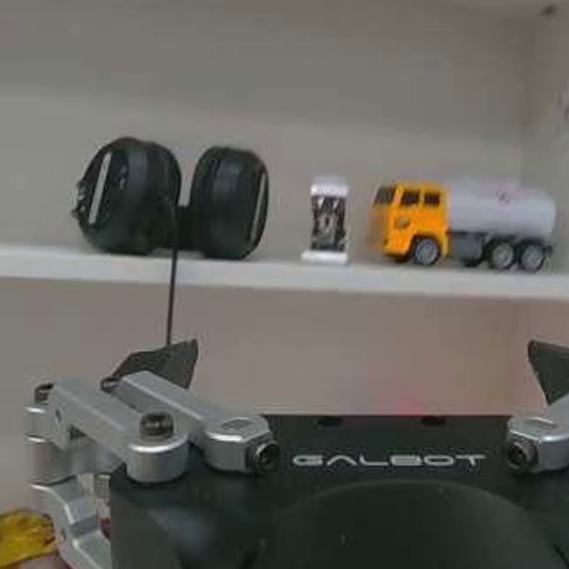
i need the depth for the yellow toy truck
Use metres. Use a full sentence.
Answer:
In camera coordinates, the yellow toy truck has a depth of 0.739m.
the yellow toy truck, width
Use metres. Use a full sentence.
Answer:
Width-wise, the yellow toy truck comes in at 0.086m.
The yellow toy truck: how long (metres)? Use a full sentence.
Answer:
The longest side of the yellow toy truck is approximately 0.199m.
